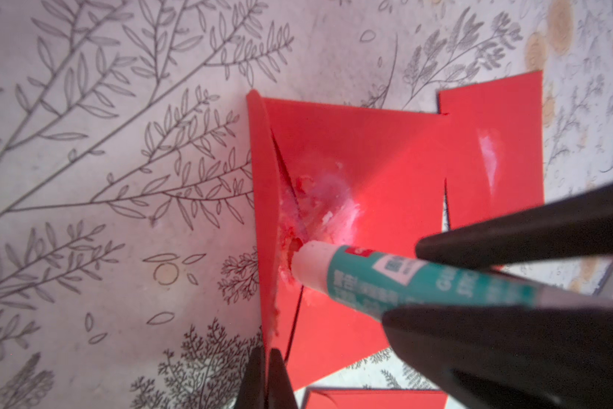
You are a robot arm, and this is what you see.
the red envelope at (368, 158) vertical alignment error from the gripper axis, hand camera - 6.1cm up.
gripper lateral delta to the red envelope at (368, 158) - 4.0cm to the right.
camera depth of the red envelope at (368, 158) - 10.4cm.
